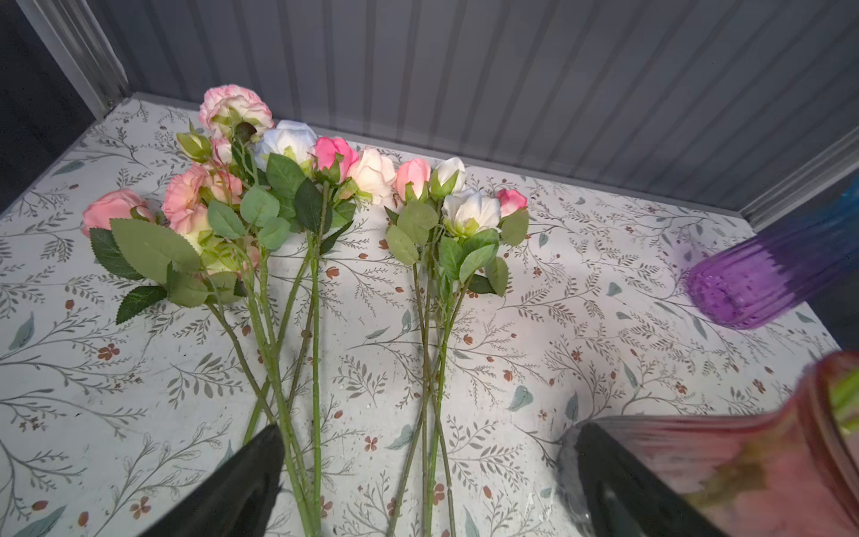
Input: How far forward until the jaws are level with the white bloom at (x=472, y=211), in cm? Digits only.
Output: 29.6
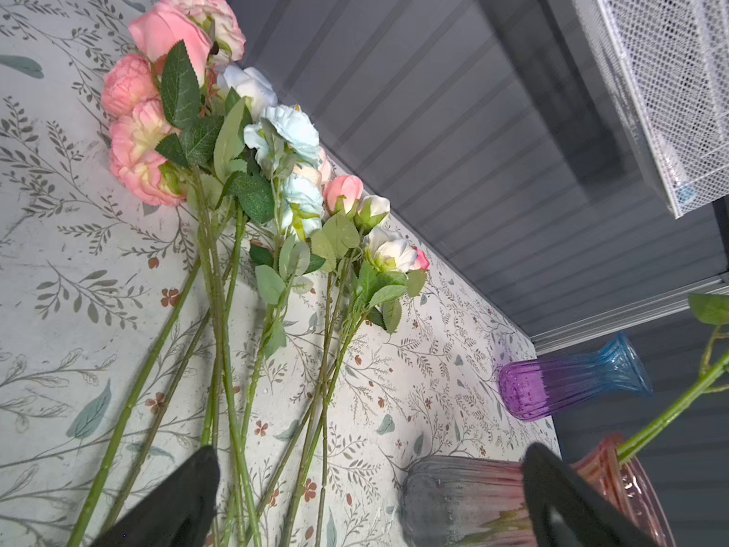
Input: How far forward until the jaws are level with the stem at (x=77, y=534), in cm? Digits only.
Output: 3.8
